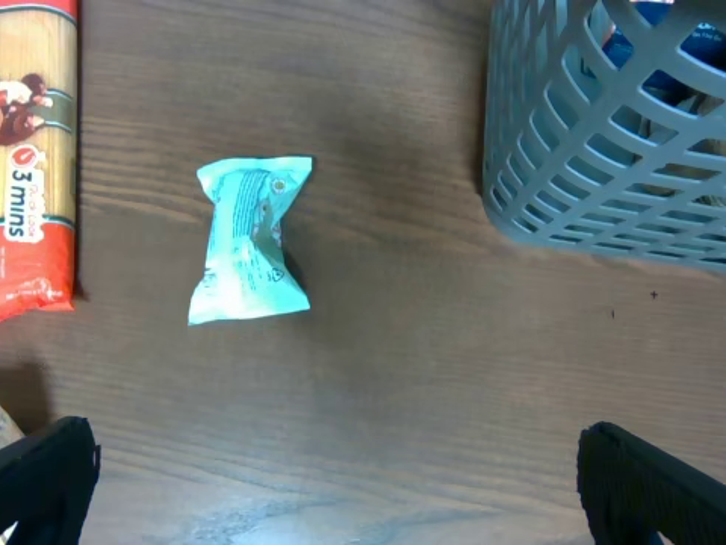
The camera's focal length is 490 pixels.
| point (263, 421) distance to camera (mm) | 333 |
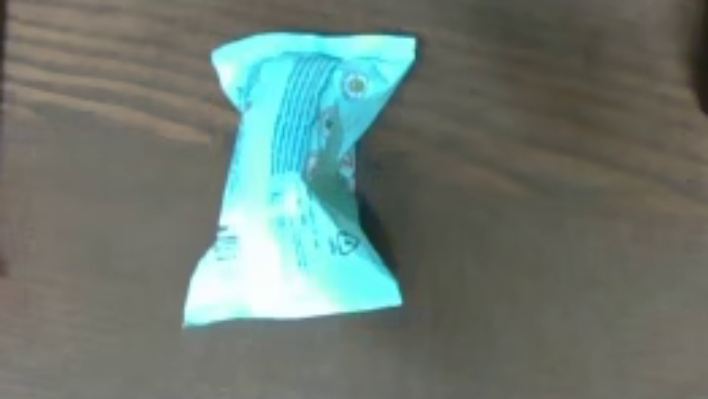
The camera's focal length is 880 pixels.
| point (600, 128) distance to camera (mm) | 383 |
